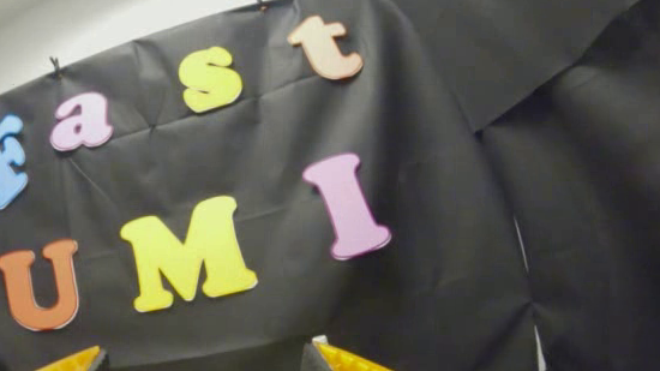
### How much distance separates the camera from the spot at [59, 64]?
112.5 cm.

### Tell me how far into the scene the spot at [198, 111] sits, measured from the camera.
110.6 cm.

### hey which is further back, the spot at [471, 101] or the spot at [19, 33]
The spot at [19, 33].

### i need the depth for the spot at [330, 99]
113.6 cm.

